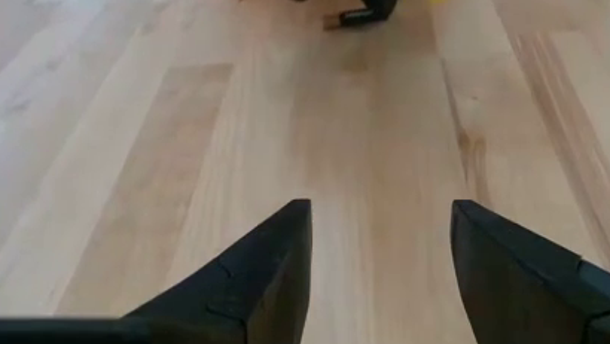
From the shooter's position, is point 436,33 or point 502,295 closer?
point 502,295

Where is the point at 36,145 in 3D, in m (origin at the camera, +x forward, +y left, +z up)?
(0.322, 0.171, 0.018)

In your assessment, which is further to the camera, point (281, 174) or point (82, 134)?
point (82, 134)

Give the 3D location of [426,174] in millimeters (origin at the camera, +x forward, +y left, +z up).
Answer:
(249, -64, -1)

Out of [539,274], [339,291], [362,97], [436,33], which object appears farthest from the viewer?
[436,33]

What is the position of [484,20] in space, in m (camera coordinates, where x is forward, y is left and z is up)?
(0.338, -0.132, 0.112)

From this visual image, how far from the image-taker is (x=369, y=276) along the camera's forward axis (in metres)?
0.217

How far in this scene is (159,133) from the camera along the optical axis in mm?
309

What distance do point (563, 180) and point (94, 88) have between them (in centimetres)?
31.4

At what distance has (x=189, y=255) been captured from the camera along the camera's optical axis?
24.2cm

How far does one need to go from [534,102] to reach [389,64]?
97 mm

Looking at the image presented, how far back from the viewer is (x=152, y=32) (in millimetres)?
402

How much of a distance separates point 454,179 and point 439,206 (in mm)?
19

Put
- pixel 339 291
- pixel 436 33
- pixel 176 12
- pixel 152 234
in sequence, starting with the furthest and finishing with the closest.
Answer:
pixel 176 12
pixel 436 33
pixel 152 234
pixel 339 291

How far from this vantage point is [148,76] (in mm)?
356

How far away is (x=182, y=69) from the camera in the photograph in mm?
355

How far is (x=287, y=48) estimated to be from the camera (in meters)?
0.352

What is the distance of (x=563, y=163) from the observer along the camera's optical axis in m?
0.239

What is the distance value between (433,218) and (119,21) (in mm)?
332

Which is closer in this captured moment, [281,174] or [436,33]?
[281,174]

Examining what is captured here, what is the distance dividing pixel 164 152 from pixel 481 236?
241 millimetres

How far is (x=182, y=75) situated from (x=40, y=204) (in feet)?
0.412

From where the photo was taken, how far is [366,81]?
1.020ft
